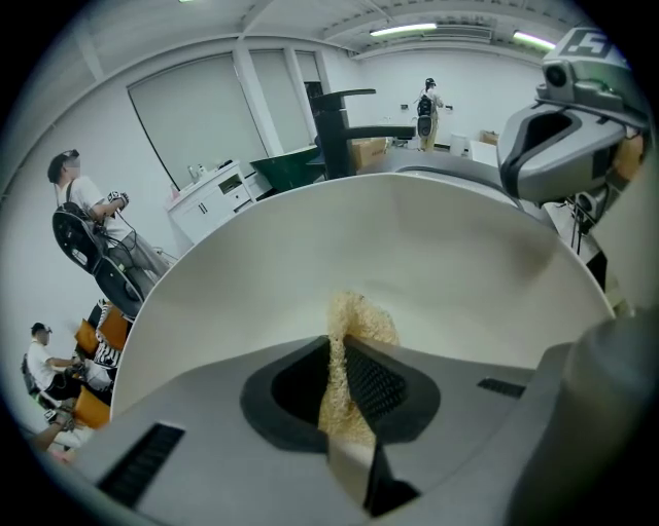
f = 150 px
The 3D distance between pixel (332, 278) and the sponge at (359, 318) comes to 0.047 m.
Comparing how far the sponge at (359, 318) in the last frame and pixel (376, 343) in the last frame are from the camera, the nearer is pixel (376, 343) in the last frame.
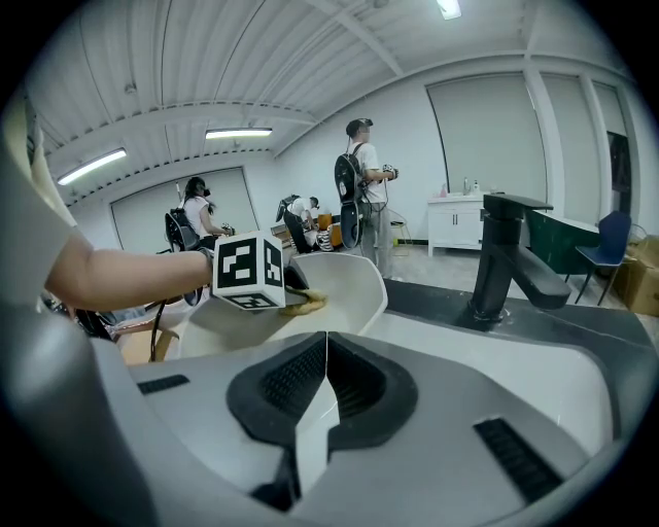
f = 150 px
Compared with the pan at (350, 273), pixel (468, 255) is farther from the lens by 1.366 m.
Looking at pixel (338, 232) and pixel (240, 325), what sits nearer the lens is pixel (240, 325).
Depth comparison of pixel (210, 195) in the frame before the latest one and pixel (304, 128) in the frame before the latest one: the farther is pixel (304, 128) in the frame before the latest one.
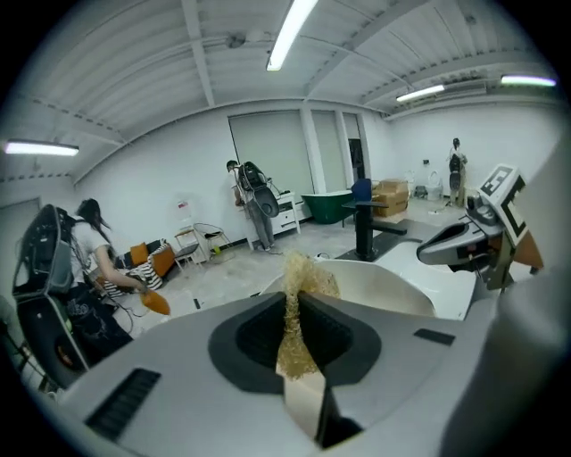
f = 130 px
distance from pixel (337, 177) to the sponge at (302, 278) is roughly 3.630 m
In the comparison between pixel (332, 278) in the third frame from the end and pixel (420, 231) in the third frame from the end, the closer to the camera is pixel (420, 231) in the third frame from the end.
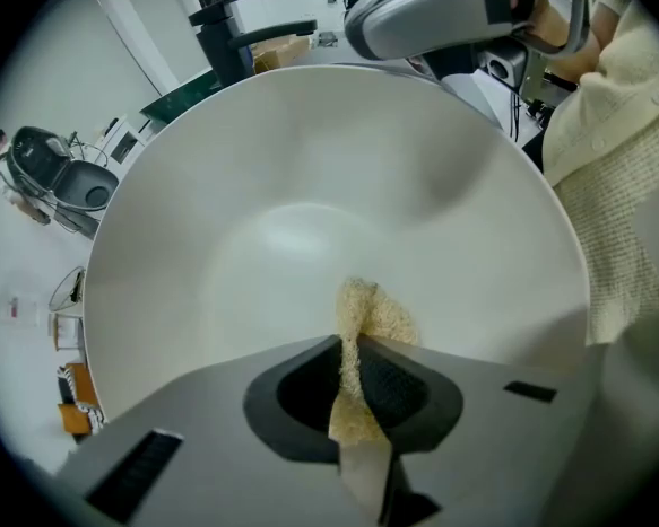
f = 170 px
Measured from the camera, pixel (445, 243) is 0.114 m away.
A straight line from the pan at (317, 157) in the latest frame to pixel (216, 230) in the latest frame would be 0.118 m long.
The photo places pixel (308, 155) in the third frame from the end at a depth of 3.279 m.
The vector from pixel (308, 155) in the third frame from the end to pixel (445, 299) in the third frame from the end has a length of 3.999 m.
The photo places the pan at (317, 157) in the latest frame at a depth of 0.128 m.
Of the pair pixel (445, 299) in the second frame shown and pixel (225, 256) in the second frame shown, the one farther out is pixel (445, 299) in the second frame shown.
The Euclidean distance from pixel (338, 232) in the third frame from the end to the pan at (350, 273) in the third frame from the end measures 2.731 m.
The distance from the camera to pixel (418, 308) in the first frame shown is 0.123 m.
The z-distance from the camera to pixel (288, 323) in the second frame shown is 0.298 m.
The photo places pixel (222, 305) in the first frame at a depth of 0.123 m.
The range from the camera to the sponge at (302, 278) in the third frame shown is 0.114 m.
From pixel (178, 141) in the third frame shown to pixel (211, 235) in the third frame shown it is 1.908 m.
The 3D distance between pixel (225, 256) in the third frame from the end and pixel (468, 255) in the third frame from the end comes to 2.505 m.
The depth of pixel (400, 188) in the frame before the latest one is 2.237 m.
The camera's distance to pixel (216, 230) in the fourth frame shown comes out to 0.151 m.
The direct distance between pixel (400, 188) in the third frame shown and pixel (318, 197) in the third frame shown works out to 1.740 m.
